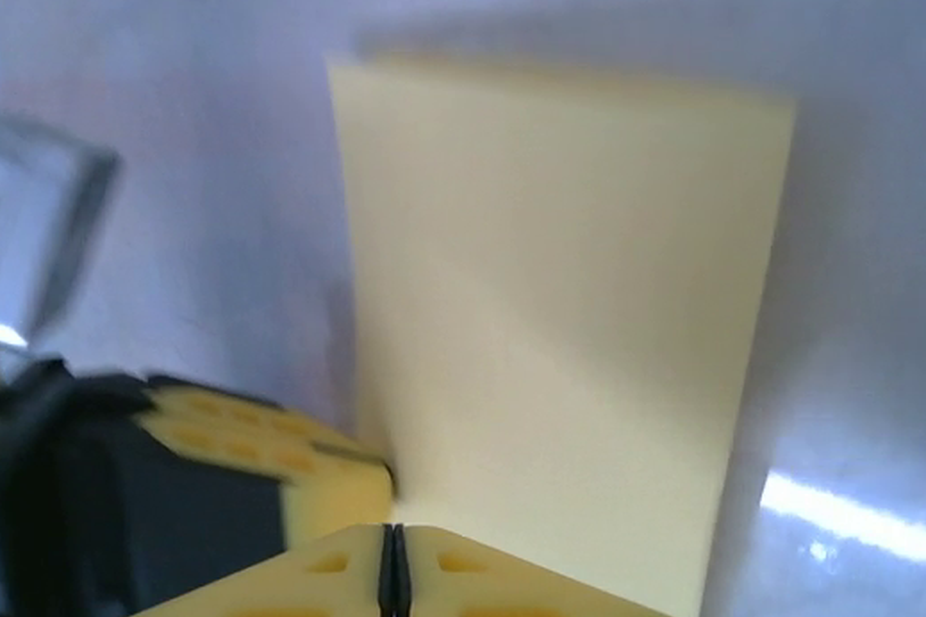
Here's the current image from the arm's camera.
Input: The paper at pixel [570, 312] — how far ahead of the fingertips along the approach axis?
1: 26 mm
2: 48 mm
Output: 2
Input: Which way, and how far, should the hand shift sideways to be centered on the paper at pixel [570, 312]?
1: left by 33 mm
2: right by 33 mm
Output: 2
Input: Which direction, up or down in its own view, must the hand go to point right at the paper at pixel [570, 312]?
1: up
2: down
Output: 1
